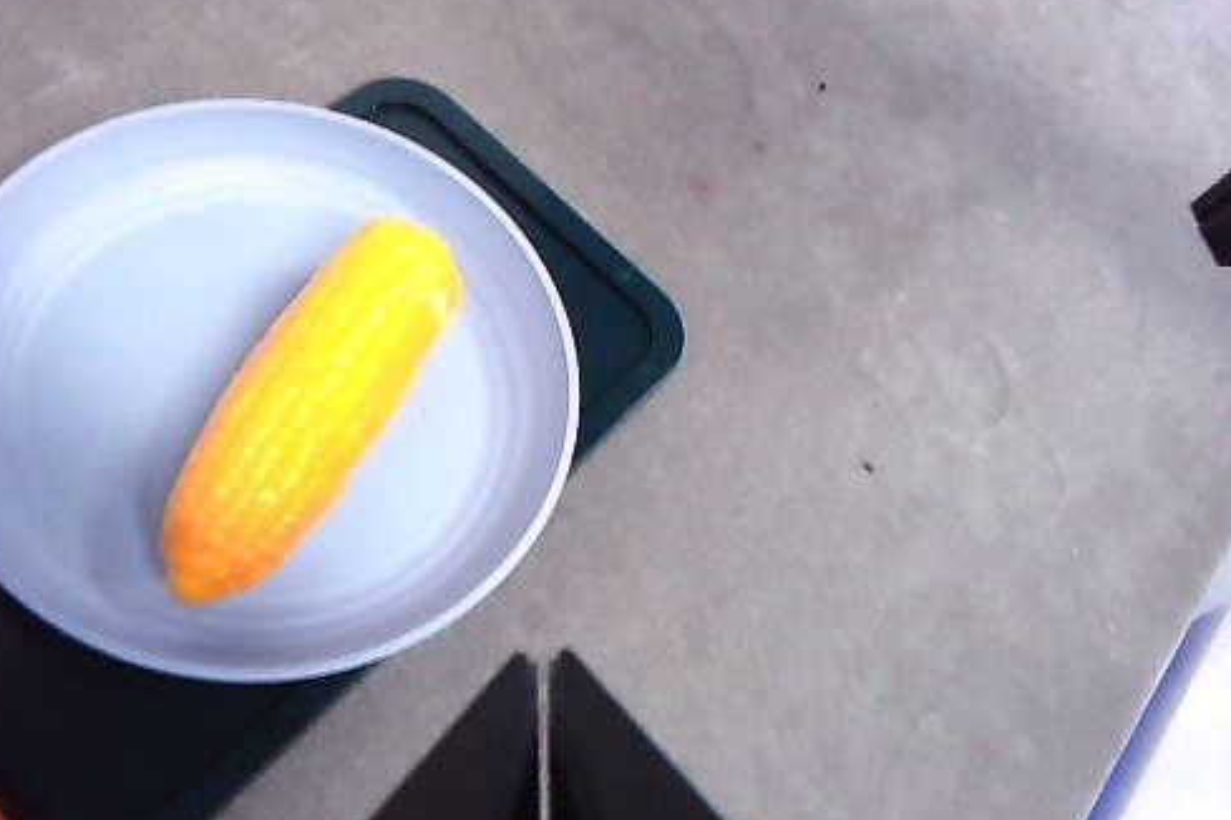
Operator: If the image were rotated by two quarter turns, would the corn sit on the right or left?
Robot: right
Operator: Does the plate at column 51, row 308 appear somewhere other than left of the photo's centre?
Robot: no
Operator: Would turning the camera right swing it away from or toward the plate at column 51, row 308?
Robot: away from
